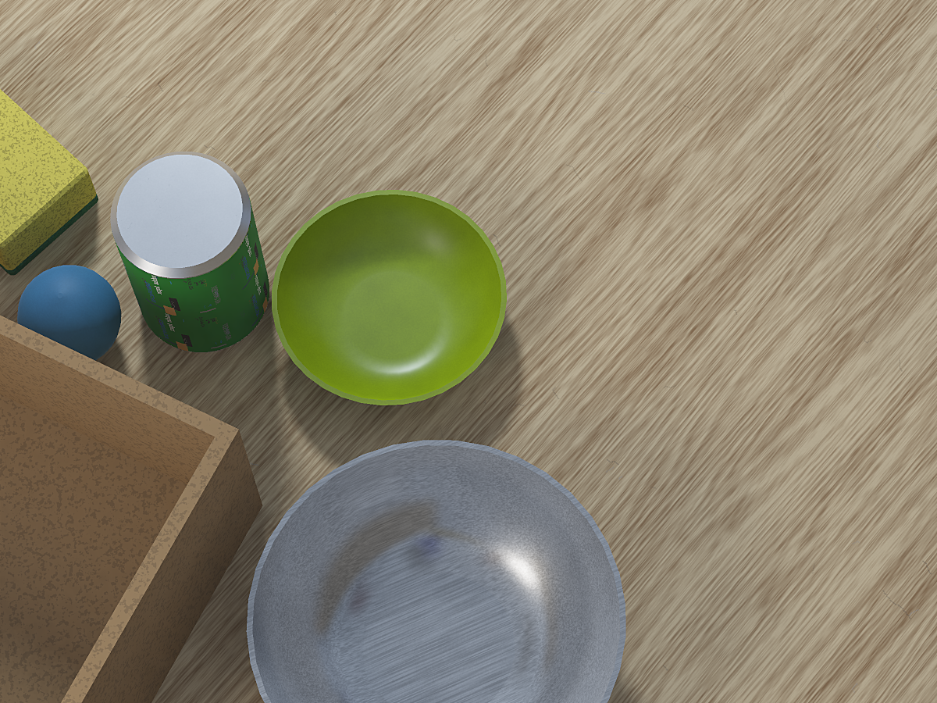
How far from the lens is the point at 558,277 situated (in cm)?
128.3

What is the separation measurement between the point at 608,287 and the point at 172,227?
258 millimetres

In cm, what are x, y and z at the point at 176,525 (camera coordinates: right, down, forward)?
(-14.3, 8.5, 110.4)

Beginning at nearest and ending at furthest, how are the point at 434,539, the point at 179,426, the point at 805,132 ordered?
the point at 179,426 → the point at 434,539 → the point at 805,132

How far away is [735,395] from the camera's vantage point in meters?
1.25

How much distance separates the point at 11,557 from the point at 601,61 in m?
0.45

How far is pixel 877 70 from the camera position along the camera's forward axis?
1331 millimetres

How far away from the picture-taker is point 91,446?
124.5 centimetres

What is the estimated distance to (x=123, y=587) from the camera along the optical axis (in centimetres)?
121.4

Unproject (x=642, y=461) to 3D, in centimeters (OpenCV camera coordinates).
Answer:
(9.6, 6.0, 124.1)

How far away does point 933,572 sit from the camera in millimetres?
1214

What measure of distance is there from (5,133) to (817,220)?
0.47 m

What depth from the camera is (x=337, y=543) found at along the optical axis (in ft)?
3.94

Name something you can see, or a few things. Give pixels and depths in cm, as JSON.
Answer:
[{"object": "ball", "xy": [72, 309], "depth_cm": 122.0}]

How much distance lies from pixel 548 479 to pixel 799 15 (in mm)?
354

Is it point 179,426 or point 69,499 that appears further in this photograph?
point 69,499

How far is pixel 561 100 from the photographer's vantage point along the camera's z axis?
1327 millimetres

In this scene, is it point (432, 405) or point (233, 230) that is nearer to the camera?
point (233, 230)
